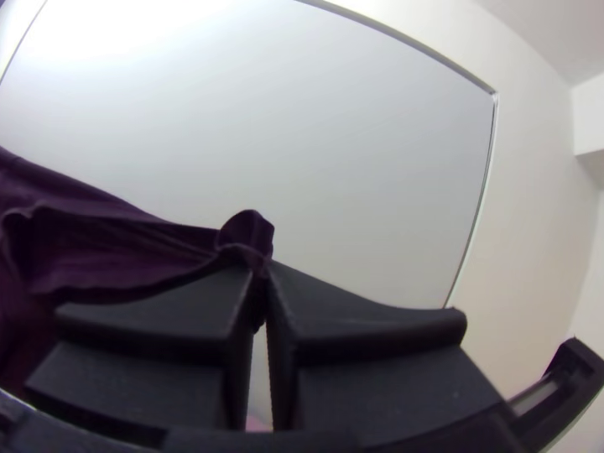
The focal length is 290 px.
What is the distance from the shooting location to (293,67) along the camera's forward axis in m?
0.260

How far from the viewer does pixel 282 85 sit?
25.9 centimetres

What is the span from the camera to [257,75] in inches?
10.04

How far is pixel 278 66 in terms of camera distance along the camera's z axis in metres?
0.258

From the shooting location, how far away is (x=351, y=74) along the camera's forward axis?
26.9 cm

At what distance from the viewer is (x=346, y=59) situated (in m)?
0.268

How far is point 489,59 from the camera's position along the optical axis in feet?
1.015
